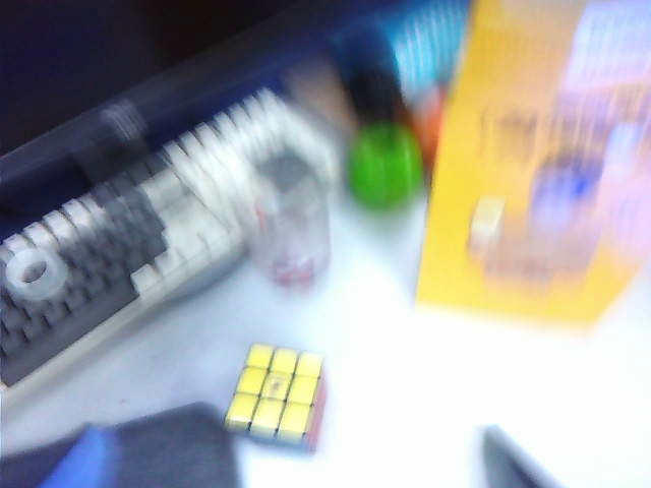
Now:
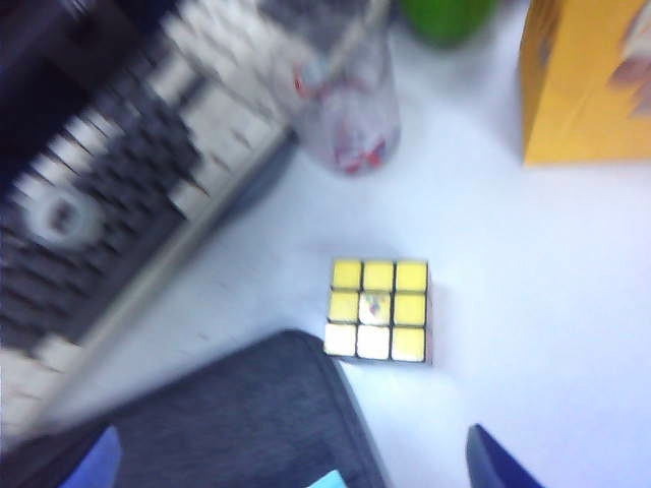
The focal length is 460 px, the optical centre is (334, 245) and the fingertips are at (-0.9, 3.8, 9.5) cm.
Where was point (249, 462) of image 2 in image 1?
out of view
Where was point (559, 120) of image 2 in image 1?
[436, 272]
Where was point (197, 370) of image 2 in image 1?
[110, 427]
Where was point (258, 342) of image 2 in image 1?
[169, 414]
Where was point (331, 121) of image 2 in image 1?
[275, 240]
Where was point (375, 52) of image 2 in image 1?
[318, 199]
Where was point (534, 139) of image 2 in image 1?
[420, 285]
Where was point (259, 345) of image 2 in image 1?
[169, 417]
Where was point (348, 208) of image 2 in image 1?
[276, 312]
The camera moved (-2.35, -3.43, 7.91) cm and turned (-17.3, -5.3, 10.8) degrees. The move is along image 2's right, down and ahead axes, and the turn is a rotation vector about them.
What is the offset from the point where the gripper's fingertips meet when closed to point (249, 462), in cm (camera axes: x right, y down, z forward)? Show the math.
Match in image 1: out of view, so can't triangulate
Depth ≈ 28.8 cm
Right of the camera = (x − centre x) × depth / focal length = (249 − 334) × 28.8 / 460 = -5.3 cm
Down from the camera = (y − centre y) × depth / focal length = (462 − 245) × 28.8 / 460 = 13.6 cm
From the fingertips = (right, down, depth) − fingertips = (-5.3, 13.6, 28.8) − (-0.9, 3.8, 9.5) = (-4.4, 9.8, 19.3) cm
Between the fingers? no
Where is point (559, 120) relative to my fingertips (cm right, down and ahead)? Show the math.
Match in image 1: (436, 272)
Lens distortion: small
With the camera's turn undone = (436, 272) rotated by (17.3, 5.3, -10.8) degrees = (476, 105)
Parallax in x = 476 − 559 = -83 px
Pixels from centre = 476 − 334 = 142 px
Depth = (focal length × move right − pixels from centre × move ahead) / parallax = (460 × (-2.35) − 142 × 7.91) / (-83) = (-1081 − 1123.22) / (-83) = -2204.22 / (-83) = 26.6 cm
Right of the camera = (x − centre x) × depth / focal length = (559 − 334) × 26.6 / 460 = 13.0 cm
Down from the camera = (y − centre y) × depth / focal length = (120 − 245) × 26.6 / 460 = -7.2 cm
From the fingertips = (right, down, depth) − fingertips = (13.0, -7.2, 26.6) − (-0.9, 3.8, 9.5) = (13.9, -11.0, 17.1) cm
Between the fingers? no
